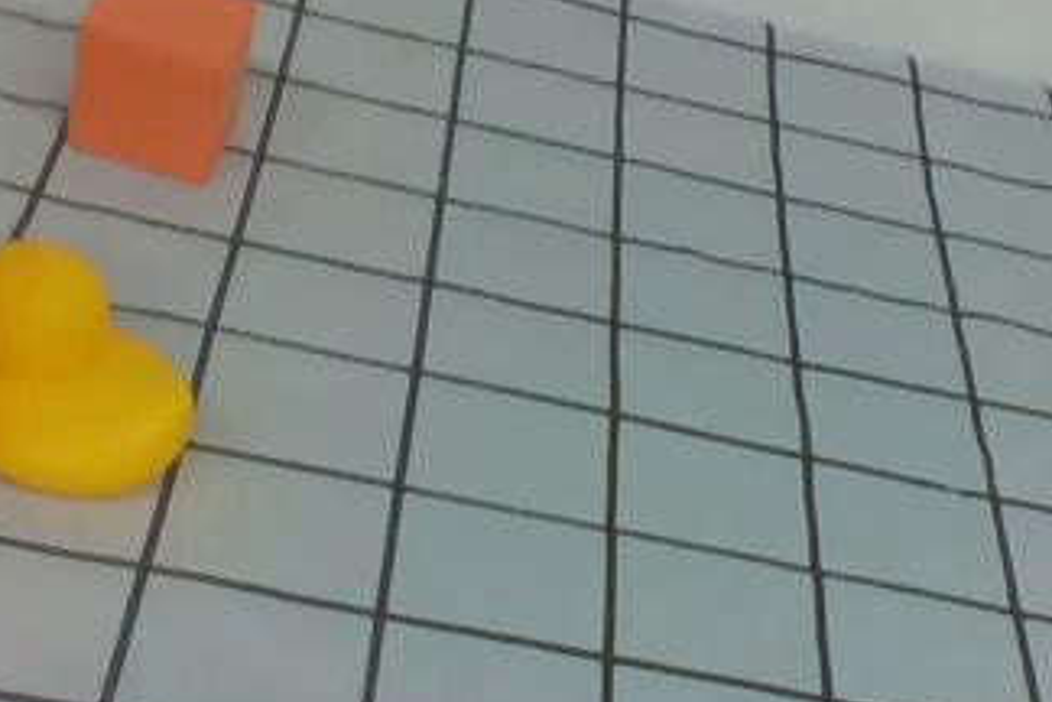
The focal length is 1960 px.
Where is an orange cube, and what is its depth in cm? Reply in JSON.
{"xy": [167, 37], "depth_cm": 41.5}
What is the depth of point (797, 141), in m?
0.522
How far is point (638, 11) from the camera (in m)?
0.546
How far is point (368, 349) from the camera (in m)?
0.415
